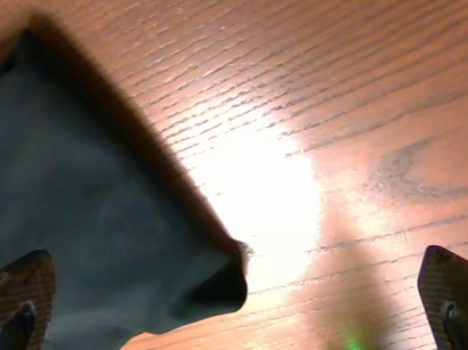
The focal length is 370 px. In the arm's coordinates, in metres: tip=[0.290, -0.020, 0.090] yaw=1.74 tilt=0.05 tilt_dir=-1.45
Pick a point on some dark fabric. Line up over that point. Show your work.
Dark fabric: pixel (7, 179)
Going straight down, the gripper lands at: (246, 127)
Error right in the picture: about -0.131 m
Error up in the picture: about -0.031 m
Picture right, in the arm's axes = (cos(yaw), sin(yaw)) = (cos(1.74), sin(1.74)) = (-0.168, 0.986)
Picture up, in the arm's axes = (-sin(yaw), cos(yaw)) = (-0.986, -0.168)
Move = error right * picture right + error up * picture up = -0.131 * (-0.168, 0.986) + (-0.031) * (-0.986, -0.168) = (0.053, -0.124) m
Goal = tip + move = (0.290, -0.020) + (0.053, -0.124) = (0.343, -0.144) m
Distance to move = sqrt(0.053^2 + (-0.124)^2) = 0.135 m
Lined up to begin with (within 0.02 m)? 0.135 >= 0.02, so no
